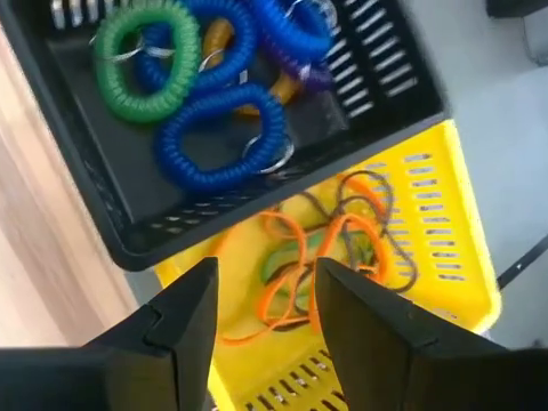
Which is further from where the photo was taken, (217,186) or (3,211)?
(3,211)

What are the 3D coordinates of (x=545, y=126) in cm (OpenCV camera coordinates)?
(123.2, -36.3, 181.1)

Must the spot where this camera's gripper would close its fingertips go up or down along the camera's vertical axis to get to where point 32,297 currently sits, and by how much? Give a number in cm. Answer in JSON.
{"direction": "down", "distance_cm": 4.8}

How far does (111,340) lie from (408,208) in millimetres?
201

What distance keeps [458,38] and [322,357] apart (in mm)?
1644

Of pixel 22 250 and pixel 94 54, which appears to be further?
pixel 22 250

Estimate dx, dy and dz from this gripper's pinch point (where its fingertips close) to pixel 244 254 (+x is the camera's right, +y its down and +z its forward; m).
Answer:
(-0.015, 0.005, 0.079)

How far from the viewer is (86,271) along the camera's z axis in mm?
270

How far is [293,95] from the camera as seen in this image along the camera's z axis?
0.20 meters

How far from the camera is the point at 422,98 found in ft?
0.59

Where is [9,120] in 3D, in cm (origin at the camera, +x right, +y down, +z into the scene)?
(-18.8, -6.1, 24.6)

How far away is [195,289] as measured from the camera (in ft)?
0.26

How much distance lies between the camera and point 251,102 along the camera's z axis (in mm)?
171

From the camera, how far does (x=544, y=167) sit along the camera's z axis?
1.80m

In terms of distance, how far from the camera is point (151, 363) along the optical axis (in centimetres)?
4.3

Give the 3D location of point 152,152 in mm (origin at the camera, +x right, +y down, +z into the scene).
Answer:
(-56, -24, 166)

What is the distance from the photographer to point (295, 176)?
0.479 ft

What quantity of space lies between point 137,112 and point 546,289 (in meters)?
2.23

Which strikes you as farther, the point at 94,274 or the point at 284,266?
the point at 94,274

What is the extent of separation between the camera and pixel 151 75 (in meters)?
0.16

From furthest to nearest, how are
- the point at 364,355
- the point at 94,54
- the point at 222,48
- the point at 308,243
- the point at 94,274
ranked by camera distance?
the point at 94,274, the point at 308,243, the point at 222,48, the point at 94,54, the point at 364,355

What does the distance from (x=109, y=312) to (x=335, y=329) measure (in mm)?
240

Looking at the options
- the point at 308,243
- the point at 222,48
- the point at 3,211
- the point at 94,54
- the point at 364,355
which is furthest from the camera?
the point at 3,211

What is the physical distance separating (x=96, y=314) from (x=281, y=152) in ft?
0.67

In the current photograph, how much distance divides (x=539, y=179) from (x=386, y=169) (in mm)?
1926

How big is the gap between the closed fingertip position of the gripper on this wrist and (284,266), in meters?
0.09

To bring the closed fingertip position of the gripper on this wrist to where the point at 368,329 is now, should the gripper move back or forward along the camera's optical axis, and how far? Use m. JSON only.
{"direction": "back", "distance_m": 0.033}
